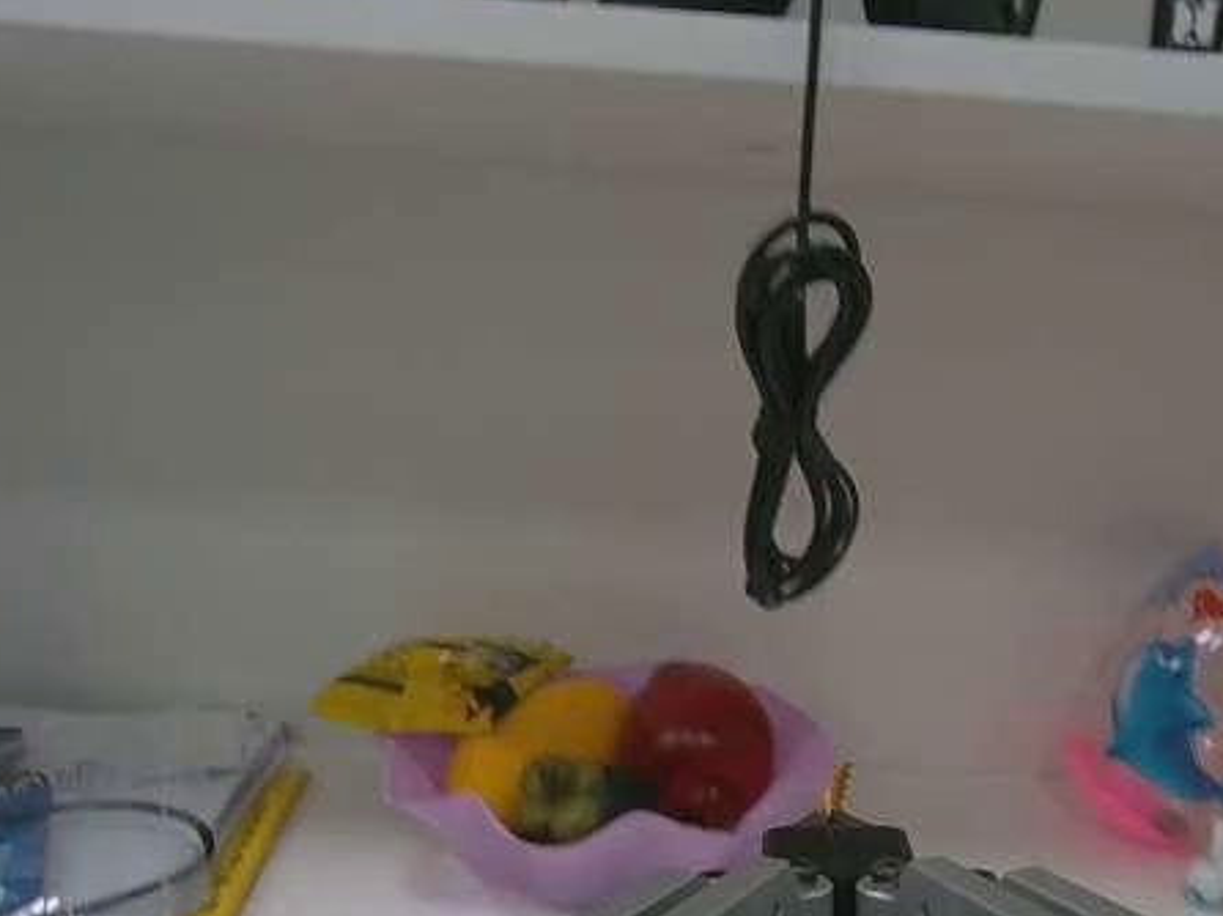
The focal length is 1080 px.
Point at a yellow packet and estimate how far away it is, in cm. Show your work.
Location: (420, 687)
Edge pixels: (330, 685), (541, 685)
Apparent size = 541 - 330 = 211 px
Real size ≈ 10.0 cm
Depth = focal length × real size / apparent size = 1080 × 10.0 / 211 = 51.2 cm
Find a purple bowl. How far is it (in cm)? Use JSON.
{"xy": [574, 876], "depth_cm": 43.4}
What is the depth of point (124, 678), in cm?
61.9
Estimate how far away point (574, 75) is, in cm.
34.3
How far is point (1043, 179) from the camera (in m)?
0.480
